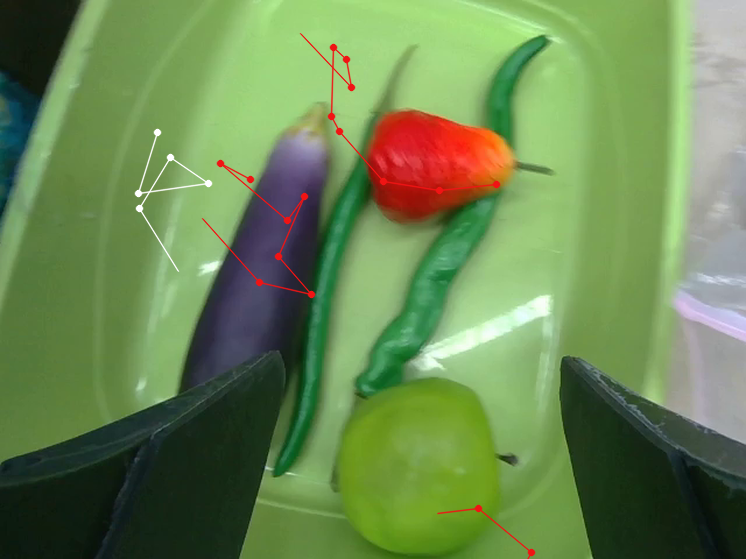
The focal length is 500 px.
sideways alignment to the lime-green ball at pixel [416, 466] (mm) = left: 4
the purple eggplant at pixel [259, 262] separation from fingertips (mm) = 137
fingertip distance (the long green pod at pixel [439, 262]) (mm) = 131
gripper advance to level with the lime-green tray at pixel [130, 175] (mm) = 132
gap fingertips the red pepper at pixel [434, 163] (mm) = 134
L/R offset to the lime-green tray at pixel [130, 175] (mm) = left: 155
